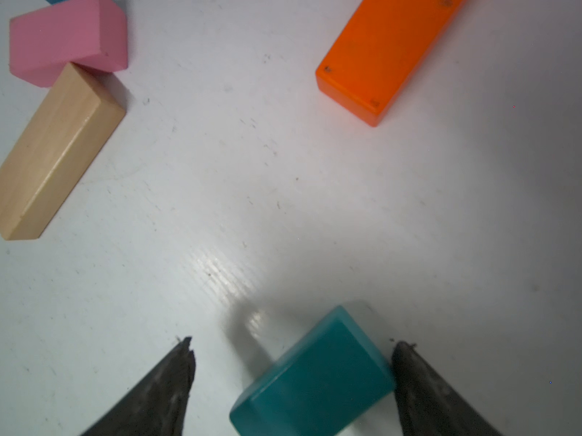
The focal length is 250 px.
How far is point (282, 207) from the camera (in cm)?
10.3
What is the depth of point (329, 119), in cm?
9.8
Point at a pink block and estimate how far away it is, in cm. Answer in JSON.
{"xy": [76, 31], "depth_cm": 11.4}
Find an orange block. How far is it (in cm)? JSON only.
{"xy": [389, 33], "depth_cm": 8.2}
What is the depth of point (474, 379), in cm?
8.9
